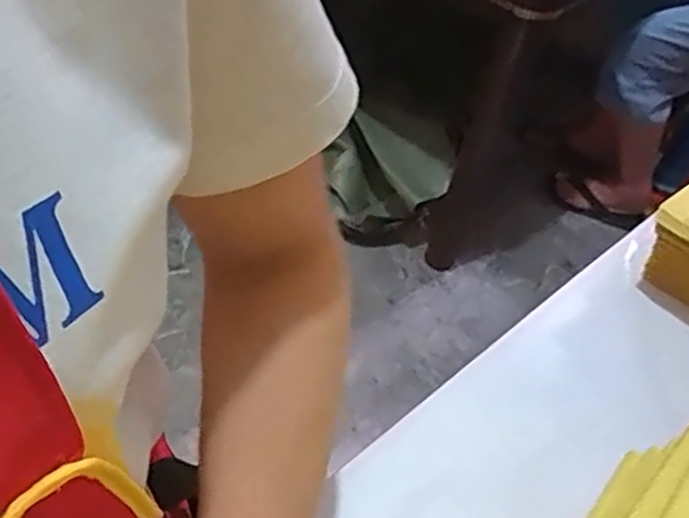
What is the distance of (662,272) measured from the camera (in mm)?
571

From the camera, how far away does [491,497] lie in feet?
1.47

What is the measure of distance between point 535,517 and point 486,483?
0.106 feet

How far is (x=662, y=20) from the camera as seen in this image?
162.8 cm

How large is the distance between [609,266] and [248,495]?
355 mm

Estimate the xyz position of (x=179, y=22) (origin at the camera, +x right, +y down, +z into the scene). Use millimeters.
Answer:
(-46, -66, 201)

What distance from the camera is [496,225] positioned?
1.84m

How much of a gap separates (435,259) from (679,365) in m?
1.31

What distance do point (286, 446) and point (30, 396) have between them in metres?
0.18

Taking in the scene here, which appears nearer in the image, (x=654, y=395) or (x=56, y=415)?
(x=56, y=415)

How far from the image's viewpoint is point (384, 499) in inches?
16.85

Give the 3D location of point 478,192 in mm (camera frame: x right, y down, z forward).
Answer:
(321, -163, 1856)

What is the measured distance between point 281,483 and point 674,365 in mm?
327

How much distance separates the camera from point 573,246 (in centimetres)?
191.2

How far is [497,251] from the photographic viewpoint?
72.16 inches

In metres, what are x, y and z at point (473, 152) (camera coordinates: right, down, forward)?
(0.308, -0.261, 1.852)

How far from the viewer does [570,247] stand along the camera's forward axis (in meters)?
1.91

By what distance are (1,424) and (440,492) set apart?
0.33 m

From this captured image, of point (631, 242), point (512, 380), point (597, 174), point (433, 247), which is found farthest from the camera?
point (597, 174)

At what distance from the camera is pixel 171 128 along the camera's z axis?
20.9 cm

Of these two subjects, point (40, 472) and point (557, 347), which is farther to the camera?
point (557, 347)

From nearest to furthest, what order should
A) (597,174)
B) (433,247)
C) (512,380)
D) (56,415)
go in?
(56,415), (512,380), (433,247), (597,174)

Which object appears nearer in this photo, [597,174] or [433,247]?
[433,247]
